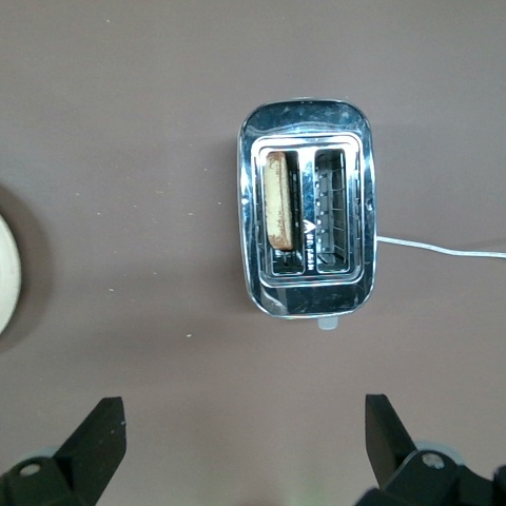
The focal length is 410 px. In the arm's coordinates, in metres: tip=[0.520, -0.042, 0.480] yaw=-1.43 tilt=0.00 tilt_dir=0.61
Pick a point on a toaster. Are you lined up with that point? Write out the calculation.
Toaster: pixel (306, 178)
Where the gripper would land: (260, 277)
Gap right in the image ≈ 0.052 m
Gap up in the image ≈ 0.110 m
Image right, in the arm's axes = (cos(yaw), sin(yaw)) = (cos(-1.43), sin(-1.43)) = (0.140, -0.990)
Image up, in the arm's axes = (-sin(yaw), cos(yaw)) = (0.990, 0.140)
Move = gap right * image right + gap up * image up = 0.052 * (0.140, -0.990) + 0.110 * (0.990, 0.140) = (0.116, -0.036) m
New position = tip + move = (0.520, -0.042) + (0.116, -0.036) = (0.636, -0.078) m
Distance to move = sqrt(0.116^2 + (-0.036)^2) = 0.121 m
Lined up (within 0.02 m)? 0.121 >= 0.02, so no
